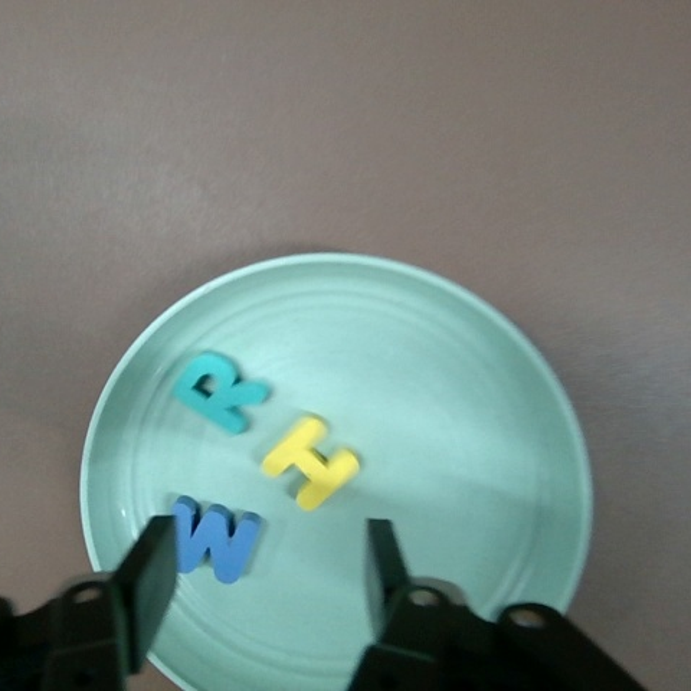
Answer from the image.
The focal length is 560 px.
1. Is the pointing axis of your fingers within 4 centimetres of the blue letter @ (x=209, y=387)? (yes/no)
No
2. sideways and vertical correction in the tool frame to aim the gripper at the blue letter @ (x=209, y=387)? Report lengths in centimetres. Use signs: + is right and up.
(-3.0, 4.0)
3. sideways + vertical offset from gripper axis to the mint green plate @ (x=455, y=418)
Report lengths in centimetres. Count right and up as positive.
(7.2, 2.9)
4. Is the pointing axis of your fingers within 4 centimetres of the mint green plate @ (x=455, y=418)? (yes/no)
No
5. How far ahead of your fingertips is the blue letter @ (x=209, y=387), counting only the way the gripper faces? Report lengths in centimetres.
7.6
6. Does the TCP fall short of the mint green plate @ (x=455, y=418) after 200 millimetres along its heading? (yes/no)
No
